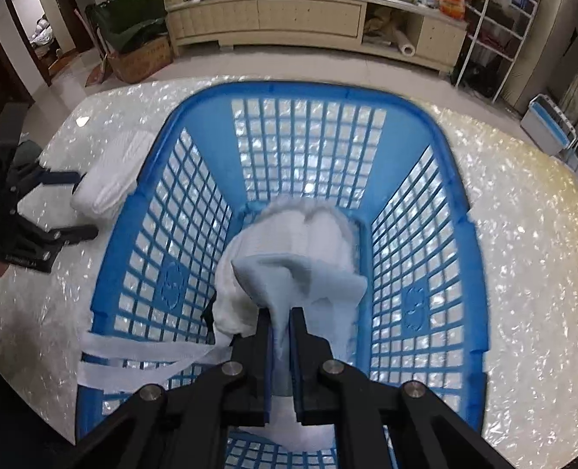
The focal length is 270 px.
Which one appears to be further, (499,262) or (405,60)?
(405,60)

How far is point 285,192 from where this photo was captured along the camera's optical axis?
24.6cm

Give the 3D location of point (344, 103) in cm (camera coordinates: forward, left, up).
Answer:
(16.7, -3.9, 9.2)

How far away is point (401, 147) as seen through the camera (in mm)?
177

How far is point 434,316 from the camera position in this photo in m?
0.125

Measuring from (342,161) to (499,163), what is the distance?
0.314 m

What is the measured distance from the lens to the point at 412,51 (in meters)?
1.113

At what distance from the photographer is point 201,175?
18.0 centimetres

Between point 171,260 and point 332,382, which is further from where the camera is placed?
point 171,260

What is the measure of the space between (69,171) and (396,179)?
13.85 inches

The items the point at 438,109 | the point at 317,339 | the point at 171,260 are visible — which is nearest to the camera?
the point at 317,339

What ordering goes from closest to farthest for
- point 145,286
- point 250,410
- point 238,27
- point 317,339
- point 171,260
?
1. point 250,410
2. point 317,339
3. point 145,286
4. point 171,260
5. point 238,27

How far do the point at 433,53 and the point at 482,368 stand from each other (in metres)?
1.670

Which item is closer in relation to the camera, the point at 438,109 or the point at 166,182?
the point at 166,182

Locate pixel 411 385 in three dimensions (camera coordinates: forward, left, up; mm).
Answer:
(64, -38, -45)

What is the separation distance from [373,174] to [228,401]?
19.9 centimetres

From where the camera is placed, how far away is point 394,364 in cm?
15.3

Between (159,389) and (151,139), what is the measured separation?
30.5cm

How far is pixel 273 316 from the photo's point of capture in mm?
115

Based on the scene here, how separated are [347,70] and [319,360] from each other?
142.7 cm

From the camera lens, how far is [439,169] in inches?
5.44

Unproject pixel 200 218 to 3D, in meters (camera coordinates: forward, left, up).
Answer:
(0.186, 0.064, 0.012)

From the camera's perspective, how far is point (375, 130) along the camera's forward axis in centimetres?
18.1
